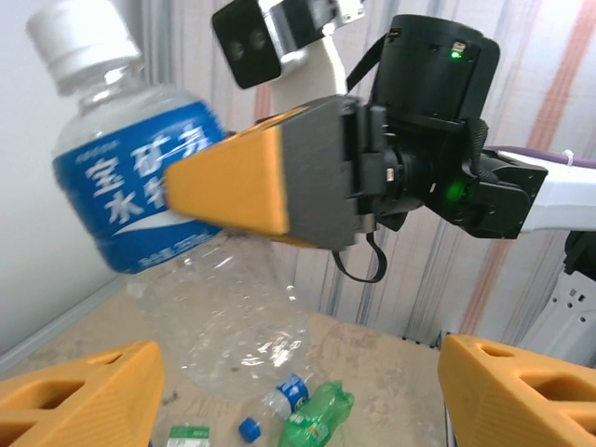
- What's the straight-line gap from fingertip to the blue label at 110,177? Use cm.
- approx 8.2 centimetres
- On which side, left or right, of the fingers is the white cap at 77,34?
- left
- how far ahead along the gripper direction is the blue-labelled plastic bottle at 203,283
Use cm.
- Around 5.2 centimetres forward.
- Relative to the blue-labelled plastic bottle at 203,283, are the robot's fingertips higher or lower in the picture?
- The robot's fingertips are lower in the picture.
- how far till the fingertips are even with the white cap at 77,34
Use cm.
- Something like 6.4 centimetres.
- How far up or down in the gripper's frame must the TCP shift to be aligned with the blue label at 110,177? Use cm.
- It's 3.3 centimetres up.
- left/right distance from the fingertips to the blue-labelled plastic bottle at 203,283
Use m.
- Approximately 0.038 metres left.
